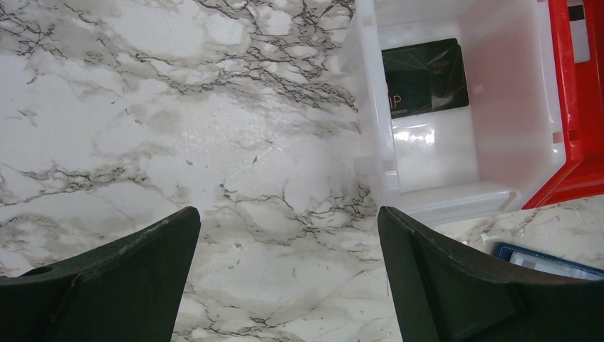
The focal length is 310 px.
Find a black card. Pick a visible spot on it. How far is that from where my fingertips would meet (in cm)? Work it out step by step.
Where the fingertips would meet: at (290, 213), depth ≈ 14.9 cm
Black card: at (424, 75), depth ≈ 26.4 cm
Ahead = object depth − fingertip depth = 26.4 − 14.9 = 11.5 cm
Right of the fingertips ≈ 11.0 cm
Down from the fingertips ≈ -10.4 cm
Distance = √(ahead² + right² + down²) = √(11.5² + 11.0² + (-10.4)²) = 19.0 cm
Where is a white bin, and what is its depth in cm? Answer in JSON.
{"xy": [371, 142], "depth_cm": 20.5}
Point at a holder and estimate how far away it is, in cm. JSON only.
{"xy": [548, 260], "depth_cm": 27.2}
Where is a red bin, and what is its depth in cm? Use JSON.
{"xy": [577, 142], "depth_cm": 19.4}
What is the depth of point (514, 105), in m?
0.218
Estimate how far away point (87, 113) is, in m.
0.255
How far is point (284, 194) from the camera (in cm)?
26.6
